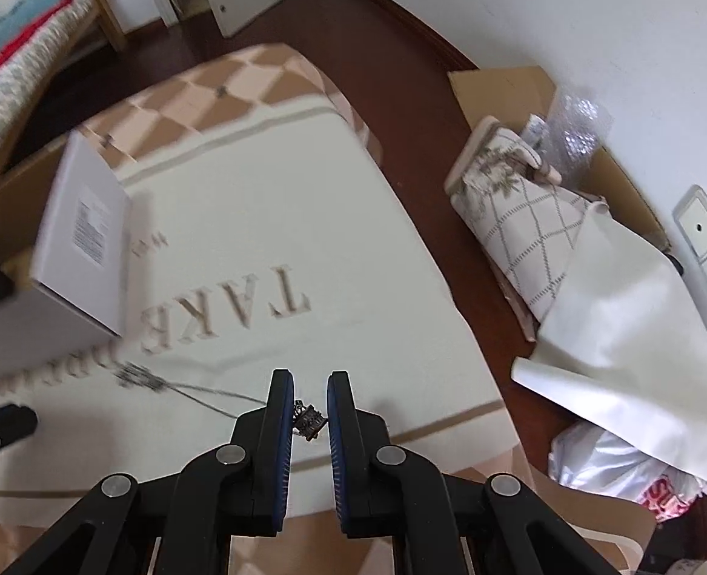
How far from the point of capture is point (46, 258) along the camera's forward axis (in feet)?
0.430

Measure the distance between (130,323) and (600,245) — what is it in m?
0.570

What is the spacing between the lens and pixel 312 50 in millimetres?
1106

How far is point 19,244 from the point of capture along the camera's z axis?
220 mm

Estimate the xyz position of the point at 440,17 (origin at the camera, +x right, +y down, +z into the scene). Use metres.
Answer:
(0.290, -0.811, 0.898)

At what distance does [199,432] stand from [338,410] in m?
0.107

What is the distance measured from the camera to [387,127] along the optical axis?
889 mm

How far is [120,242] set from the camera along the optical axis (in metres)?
0.212

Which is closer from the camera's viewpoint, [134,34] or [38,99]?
[38,99]

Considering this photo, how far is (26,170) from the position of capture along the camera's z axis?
17.7 cm

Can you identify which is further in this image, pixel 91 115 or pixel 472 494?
pixel 91 115

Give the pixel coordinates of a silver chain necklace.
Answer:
(190,390)

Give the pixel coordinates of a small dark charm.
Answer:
(310, 421)

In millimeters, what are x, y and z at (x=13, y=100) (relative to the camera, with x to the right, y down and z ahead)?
(-813, -467, 536)

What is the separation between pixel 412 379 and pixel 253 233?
12.0 centimetres

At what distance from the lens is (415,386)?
0.541ft

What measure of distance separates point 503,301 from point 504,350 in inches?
3.72

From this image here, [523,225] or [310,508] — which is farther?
[523,225]

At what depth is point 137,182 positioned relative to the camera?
0.244 metres
